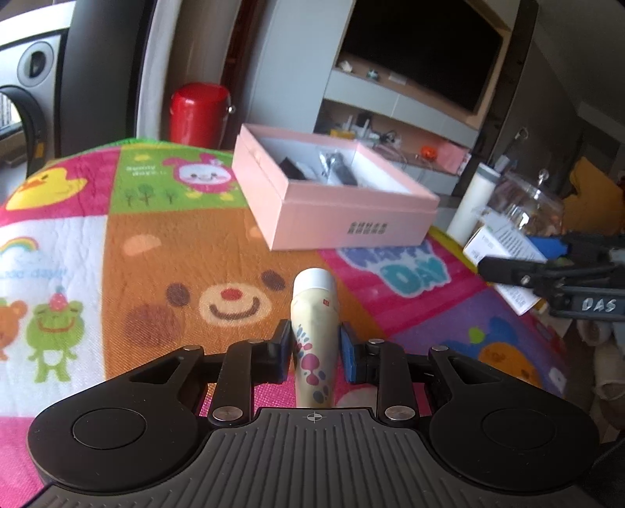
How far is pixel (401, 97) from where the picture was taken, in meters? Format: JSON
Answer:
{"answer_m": 1.796}
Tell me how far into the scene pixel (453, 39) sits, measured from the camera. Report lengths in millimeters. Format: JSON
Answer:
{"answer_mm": 1633}
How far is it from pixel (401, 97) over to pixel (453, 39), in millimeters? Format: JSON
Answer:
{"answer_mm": 780}
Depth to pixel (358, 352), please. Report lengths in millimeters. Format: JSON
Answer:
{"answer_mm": 103}
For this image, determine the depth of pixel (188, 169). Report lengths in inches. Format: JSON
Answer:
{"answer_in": 13.9}
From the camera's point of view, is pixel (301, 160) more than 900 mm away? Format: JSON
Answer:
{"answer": false}
